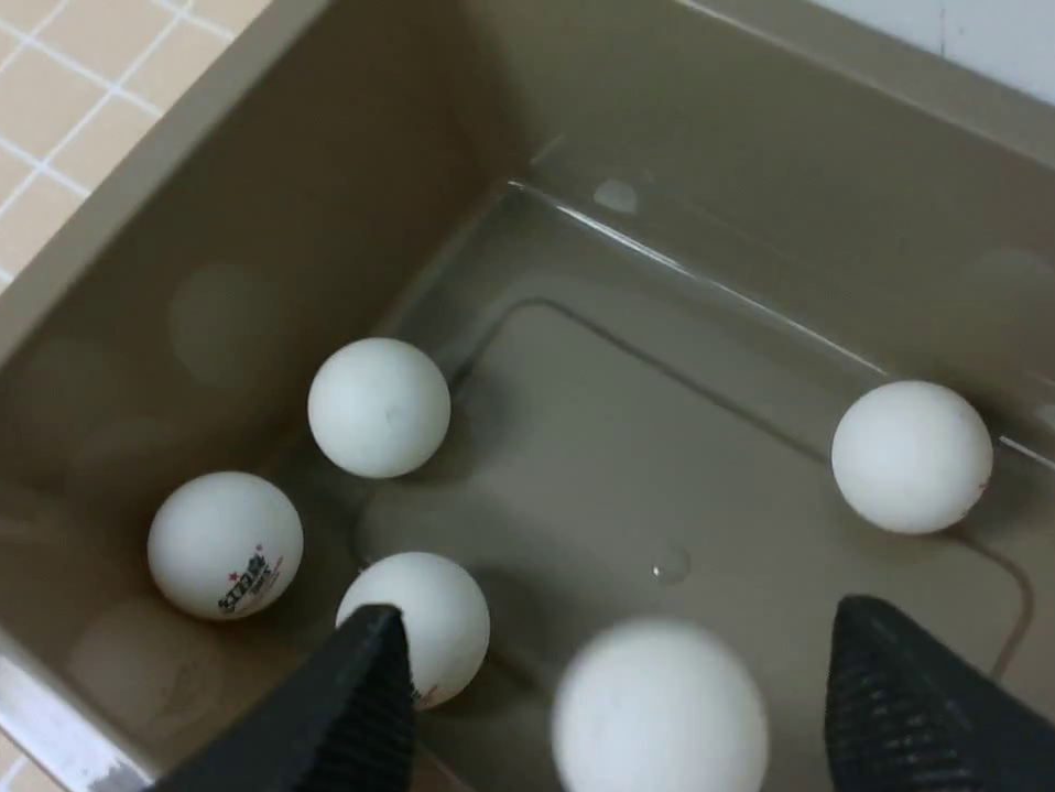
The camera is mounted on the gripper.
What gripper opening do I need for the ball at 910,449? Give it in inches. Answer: Just about 1.5 inches.
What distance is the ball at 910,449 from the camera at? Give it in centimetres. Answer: 25.1 centimetres from the camera.
